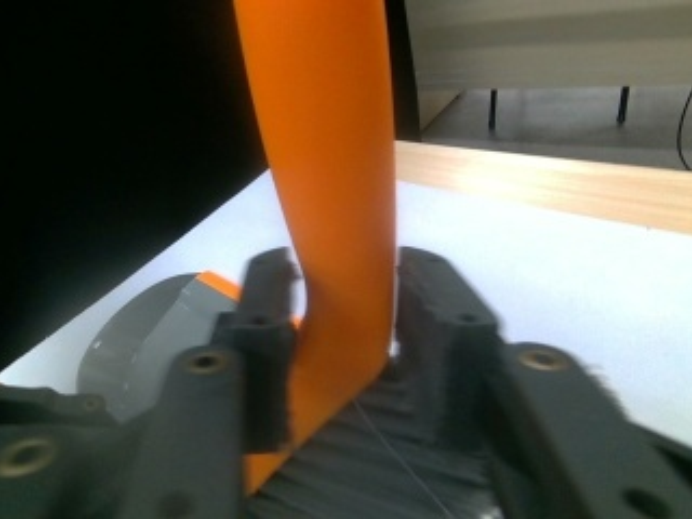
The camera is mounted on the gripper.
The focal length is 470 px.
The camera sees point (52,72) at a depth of 0.618 m.
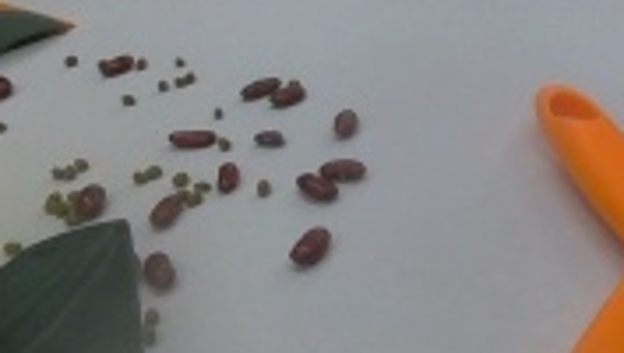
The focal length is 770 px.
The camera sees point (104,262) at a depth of 0.084 m.
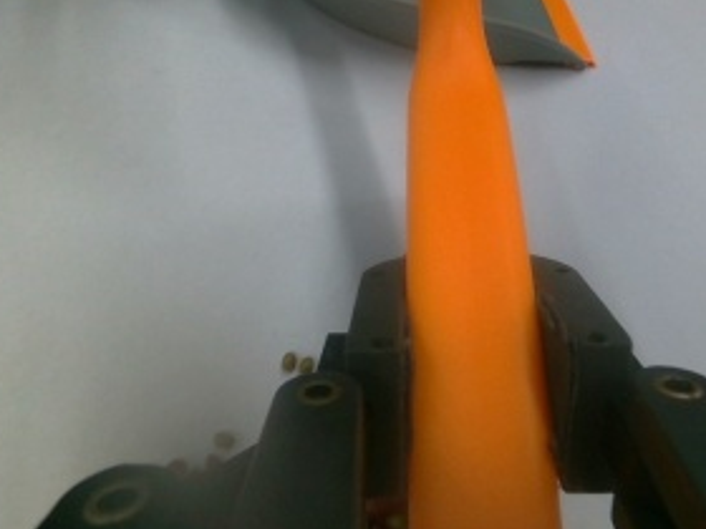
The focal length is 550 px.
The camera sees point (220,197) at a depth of 0.188 m.
